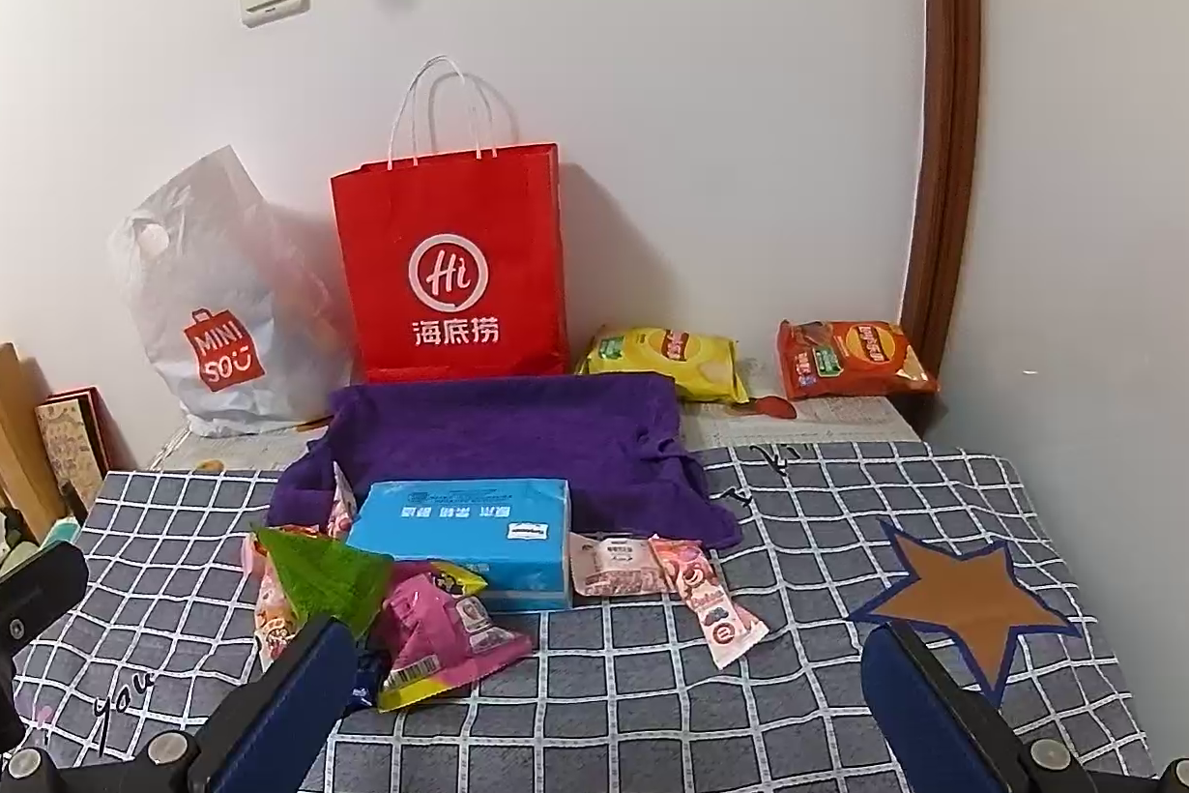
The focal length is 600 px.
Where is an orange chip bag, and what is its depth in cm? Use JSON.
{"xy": [826, 359], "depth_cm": 66.6}
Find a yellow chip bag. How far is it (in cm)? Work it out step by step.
Location: (702, 364)
Endpoints: (590, 351), (736, 373)
Apparent span = sqrt((736 - 590)^2 + (373 - 351)^2) = 148 px
Physical span ≈ 16.4 cm
Depth = focal length * physical span / apparent span = 600 * 16.4 / 148 = 66.5 cm
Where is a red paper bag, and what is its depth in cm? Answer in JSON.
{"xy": [449, 241], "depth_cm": 55.5}
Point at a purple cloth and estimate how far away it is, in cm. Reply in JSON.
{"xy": [599, 433], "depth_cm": 58.6}
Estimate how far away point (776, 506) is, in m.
0.491
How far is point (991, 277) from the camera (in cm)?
57.9
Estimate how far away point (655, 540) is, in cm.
45.0
